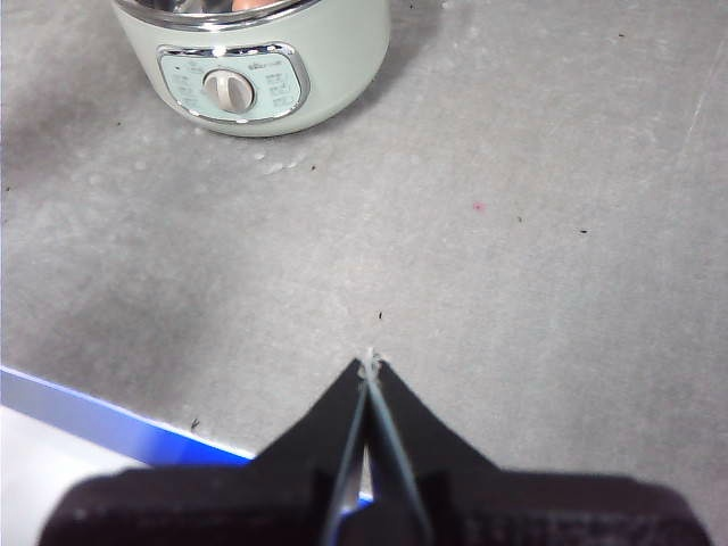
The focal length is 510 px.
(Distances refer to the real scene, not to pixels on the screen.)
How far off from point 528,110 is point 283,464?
18.89 inches

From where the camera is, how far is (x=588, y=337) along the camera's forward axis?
388mm

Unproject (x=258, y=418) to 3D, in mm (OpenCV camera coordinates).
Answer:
(-85, 109, 381)

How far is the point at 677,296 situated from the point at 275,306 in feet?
1.034

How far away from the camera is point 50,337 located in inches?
16.62

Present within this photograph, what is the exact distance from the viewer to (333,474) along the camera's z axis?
3.00 inches

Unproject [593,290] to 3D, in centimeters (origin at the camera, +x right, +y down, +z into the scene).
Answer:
(17.3, 1.5, 40.4)

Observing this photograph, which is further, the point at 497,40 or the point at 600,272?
the point at 497,40

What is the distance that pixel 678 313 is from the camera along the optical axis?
0.391 metres

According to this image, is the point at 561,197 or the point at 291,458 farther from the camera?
the point at 561,197

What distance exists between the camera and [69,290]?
441 millimetres

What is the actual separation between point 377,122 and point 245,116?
0.421 feet

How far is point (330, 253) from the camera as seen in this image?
0.439 m

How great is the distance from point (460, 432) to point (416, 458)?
11.80 inches

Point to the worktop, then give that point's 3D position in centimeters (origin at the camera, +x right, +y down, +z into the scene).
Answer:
[512,228], at (11.8, -3.7, 43.6)

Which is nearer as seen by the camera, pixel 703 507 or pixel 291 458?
pixel 291 458

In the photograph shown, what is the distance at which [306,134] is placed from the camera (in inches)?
19.69

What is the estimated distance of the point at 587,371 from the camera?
376 millimetres
